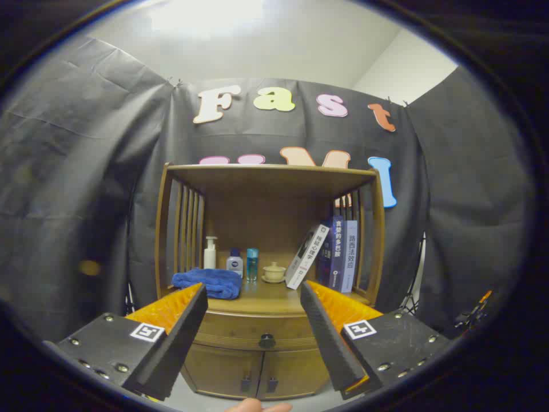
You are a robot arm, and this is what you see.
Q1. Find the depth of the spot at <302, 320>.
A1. Roughly 34.5 cm.

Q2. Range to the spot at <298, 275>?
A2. Roughly 54.4 cm.

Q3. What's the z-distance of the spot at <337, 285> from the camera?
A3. Roughly 50.4 cm.

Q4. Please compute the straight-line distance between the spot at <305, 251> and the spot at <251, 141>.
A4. Roughly 65.6 cm.

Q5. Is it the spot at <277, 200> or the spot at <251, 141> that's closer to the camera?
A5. The spot at <277, 200>.

